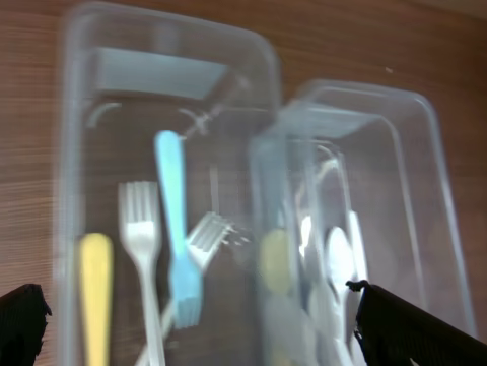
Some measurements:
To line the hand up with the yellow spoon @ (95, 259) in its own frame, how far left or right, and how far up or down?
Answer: left 0.079 meters; down 0.084 meters
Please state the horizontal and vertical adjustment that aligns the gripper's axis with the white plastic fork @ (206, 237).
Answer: right 0.003 meters; down 0.095 meters
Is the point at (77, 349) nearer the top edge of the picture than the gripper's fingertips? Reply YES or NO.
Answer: NO
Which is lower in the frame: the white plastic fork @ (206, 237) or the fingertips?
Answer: the fingertips
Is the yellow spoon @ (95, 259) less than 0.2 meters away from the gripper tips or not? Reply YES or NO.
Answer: YES
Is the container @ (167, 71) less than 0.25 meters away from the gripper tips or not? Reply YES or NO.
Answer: YES
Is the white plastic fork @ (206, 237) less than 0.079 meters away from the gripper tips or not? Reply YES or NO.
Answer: NO
